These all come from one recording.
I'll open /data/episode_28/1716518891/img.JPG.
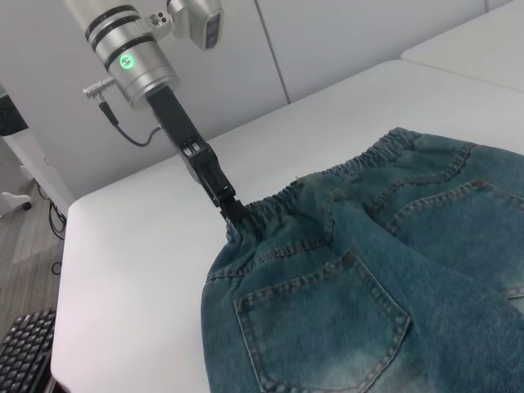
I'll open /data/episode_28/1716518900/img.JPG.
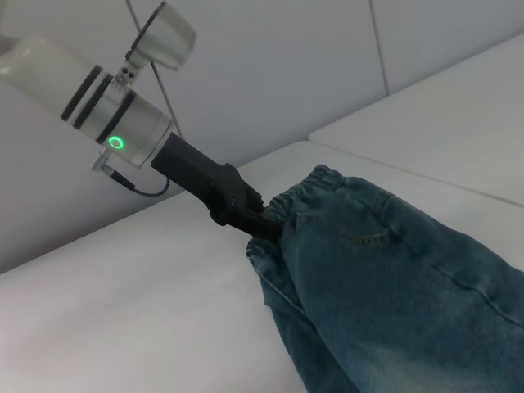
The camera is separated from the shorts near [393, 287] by 418 mm.
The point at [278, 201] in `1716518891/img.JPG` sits 550 mm from the camera.
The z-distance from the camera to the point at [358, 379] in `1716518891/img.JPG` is 333 mm.
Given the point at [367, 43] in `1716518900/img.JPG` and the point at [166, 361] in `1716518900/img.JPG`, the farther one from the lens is the point at [367, 43] in `1716518900/img.JPG`.
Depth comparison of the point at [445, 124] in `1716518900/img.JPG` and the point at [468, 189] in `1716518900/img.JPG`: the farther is the point at [445, 124] in `1716518900/img.JPG`.
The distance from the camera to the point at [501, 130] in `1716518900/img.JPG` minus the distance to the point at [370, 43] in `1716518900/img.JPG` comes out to -236 mm.
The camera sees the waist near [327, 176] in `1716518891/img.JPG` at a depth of 557 mm.
